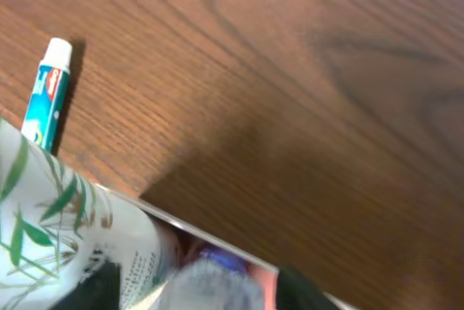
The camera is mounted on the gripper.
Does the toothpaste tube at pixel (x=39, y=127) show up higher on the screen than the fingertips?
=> yes
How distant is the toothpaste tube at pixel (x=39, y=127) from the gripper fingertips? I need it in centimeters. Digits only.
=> 18.8
